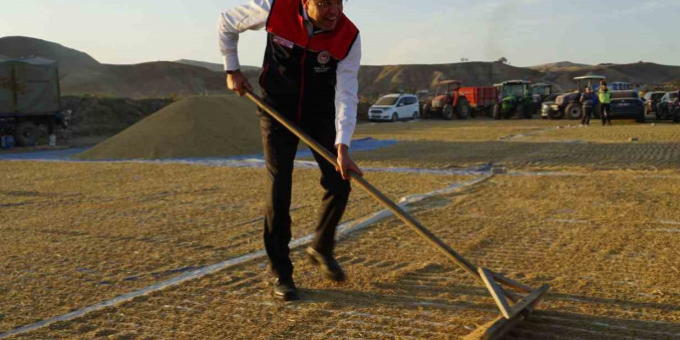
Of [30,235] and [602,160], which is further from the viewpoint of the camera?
[602,160]

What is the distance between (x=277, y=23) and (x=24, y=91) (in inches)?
753

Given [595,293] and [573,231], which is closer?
[595,293]

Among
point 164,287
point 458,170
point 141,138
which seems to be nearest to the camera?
point 164,287

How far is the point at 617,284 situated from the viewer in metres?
3.61

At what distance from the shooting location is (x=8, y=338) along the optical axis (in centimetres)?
290

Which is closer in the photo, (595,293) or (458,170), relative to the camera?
(595,293)

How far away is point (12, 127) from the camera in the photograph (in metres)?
20.3

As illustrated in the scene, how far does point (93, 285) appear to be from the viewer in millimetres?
3735

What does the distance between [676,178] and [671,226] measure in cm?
323

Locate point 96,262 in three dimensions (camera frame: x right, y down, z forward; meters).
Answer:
(-1.57, 0.59, 4.29)

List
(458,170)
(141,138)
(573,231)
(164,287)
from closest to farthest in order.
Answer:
(164,287) → (573,231) → (458,170) → (141,138)

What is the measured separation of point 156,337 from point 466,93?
106 ft

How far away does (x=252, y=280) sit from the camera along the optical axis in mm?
3815

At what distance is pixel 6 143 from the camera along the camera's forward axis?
19557 millimetres

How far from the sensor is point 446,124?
85.9ft

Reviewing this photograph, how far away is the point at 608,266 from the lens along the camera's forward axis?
157 inches

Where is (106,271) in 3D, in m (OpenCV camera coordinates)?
(-1.42, 0.61, 4.04)

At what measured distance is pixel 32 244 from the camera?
4.88 metres

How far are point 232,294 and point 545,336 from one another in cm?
159

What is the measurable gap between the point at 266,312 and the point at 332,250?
70cm

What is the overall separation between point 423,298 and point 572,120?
26.0 metres

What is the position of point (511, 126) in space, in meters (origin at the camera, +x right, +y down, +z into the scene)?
(5.83, -1.47, 22.97)
